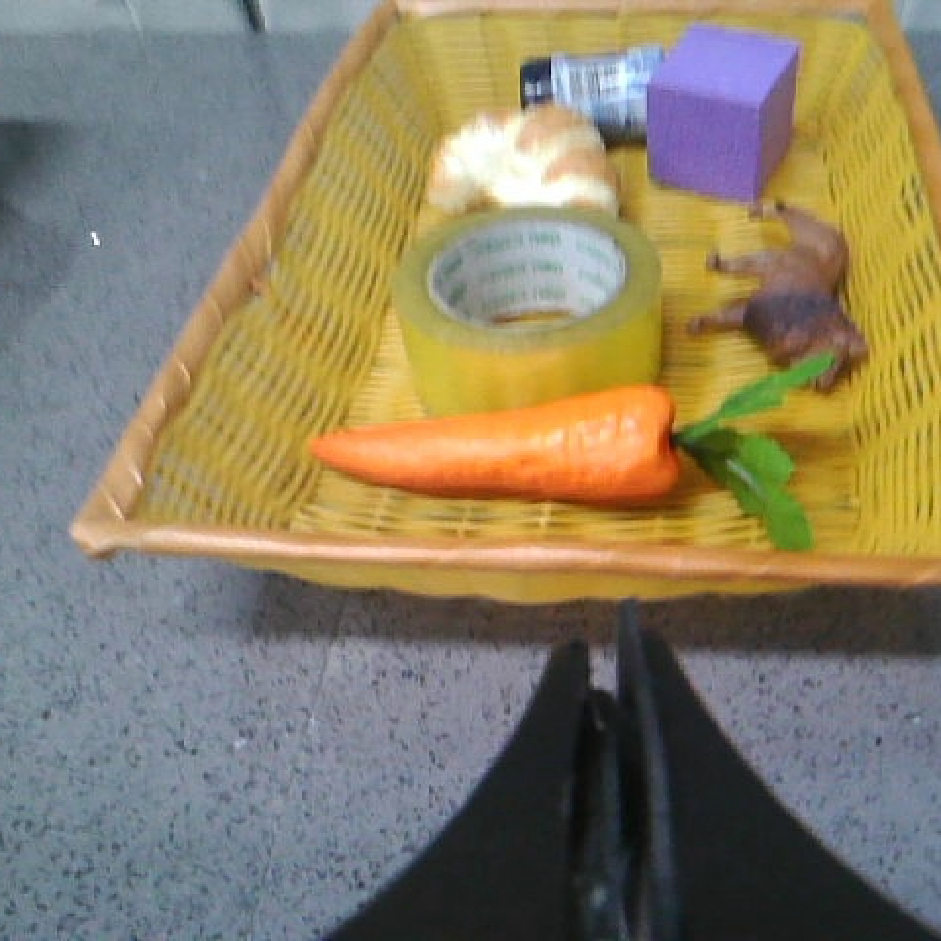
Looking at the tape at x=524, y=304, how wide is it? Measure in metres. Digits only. 0.103
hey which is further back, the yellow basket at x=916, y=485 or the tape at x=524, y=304 tape
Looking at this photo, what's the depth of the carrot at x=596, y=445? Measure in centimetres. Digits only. 34.0
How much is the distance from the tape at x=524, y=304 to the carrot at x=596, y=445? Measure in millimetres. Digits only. 128
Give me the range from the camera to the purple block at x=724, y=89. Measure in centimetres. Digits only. 46.2
